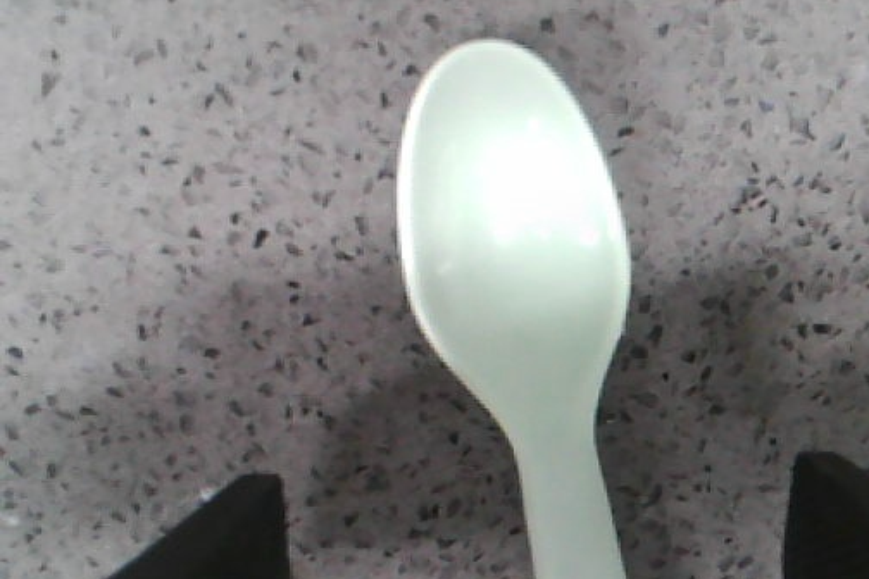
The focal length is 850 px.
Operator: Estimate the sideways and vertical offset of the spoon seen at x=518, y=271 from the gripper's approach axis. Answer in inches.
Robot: Left by 0.1 inches, then up by 1.2 inches
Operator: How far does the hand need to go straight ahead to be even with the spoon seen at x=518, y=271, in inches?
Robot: Roughly 0.9 inches
